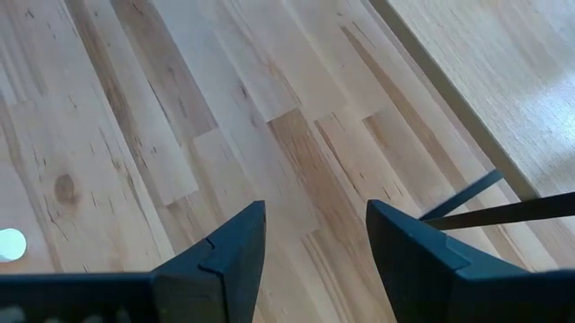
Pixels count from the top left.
Query: Is the white cap left or right of the robot hand?
Result: left
Query: Robot self-check: advance 200 millimeters in gripper direction; still short of the white cap?
Result: No.
